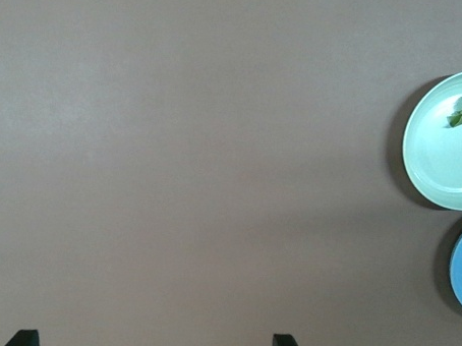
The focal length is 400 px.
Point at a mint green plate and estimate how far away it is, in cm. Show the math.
Position in the image: (453, 164)
Edge pixels: (453, 75), (453, 209)
Span in pixels = 209 - 75 = 134 px
Actual span: about 18.9 cm
Depth = focal length * actual span / span in pixels = 400 * 18.9 / 134 = 56.4 cm
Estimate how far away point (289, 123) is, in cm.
58.0
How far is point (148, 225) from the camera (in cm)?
61.6
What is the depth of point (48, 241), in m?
0.626
